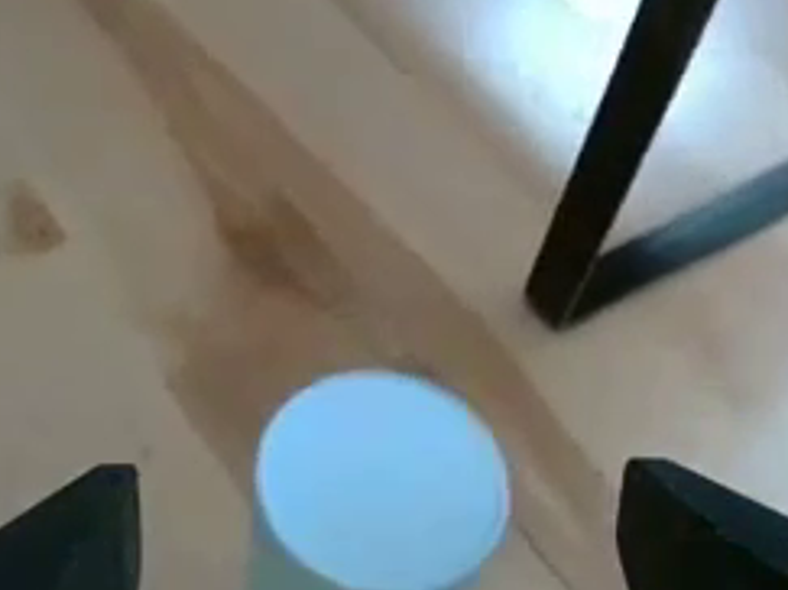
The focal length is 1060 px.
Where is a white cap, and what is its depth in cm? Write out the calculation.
Position in the image: (381, 465)
Endpoints: (257, 483), (507, 483)
Span in pixels = 507 − 257 = 250 px
Physical span ≈ 2.5 cm
Depth = focal length × physical span ÷ span in pixels = 1060 × 2.5 ÷ 250 = 10.6 cm
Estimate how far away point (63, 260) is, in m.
0.20
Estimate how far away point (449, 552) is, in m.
0.10
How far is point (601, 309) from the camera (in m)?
0.20
